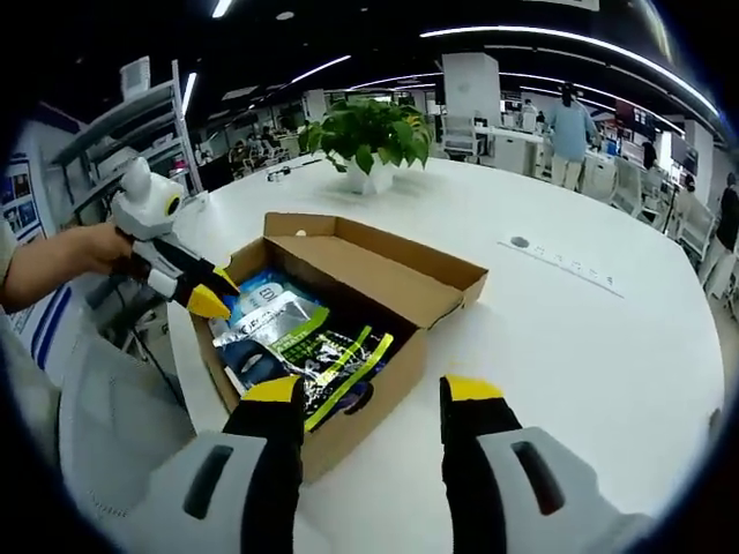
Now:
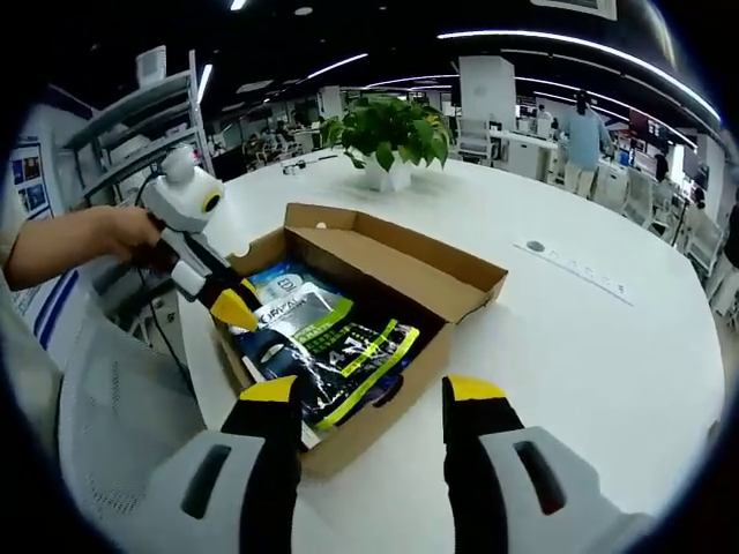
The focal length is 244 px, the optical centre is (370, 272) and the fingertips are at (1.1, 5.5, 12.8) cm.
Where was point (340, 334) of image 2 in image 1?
[316, 342]
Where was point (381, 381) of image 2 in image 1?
[355, 388]
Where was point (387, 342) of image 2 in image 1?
[361, 349]
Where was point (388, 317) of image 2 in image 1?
[363, 324]
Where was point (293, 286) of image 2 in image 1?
[274, 296]
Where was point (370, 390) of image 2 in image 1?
[343, 397]
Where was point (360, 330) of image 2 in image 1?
[336, 338]
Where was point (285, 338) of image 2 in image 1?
[264, 348]
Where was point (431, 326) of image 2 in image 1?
[403, 331]
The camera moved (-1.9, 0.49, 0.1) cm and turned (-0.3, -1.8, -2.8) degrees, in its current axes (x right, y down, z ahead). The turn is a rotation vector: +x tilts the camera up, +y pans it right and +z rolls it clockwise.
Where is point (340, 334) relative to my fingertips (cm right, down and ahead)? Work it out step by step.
Match in image 1: (316, 342)
Lens distortion: too large to triangulate
Depth by eye: about 22.0 cm
Right of the camera = (x - centre x) * depth / focal length = (340 - 370) * 22.0 / 244 = -2.7 cm
Down from the camera = (y - centre y) * depth / focal length = (334 - 272) * 22.0 / 244 = 5.6 cm
Offset = (right, down, depth) - fingertips = (-2.7, 5.6, 22.0) - (1.1, 5.5, 12.8) = (-3.8, 0.1, 9.2) cm
Between the fingers? no
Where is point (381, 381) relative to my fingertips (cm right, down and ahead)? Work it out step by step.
Match in image 1: (355, 388)
Lens distortion: too large to triangulate
Depth by eye: about 17.0 cm
Right of the camera: about 0.8 cm
Down from the camera: about 8.2 cm
Offset = (right, down, depth) - fingertips = (0.8, 8.2, 17.0) - (1.1, 5.5, 12.8) = (-0.3, 2.7, 4.2) cm
Between the fingers? no
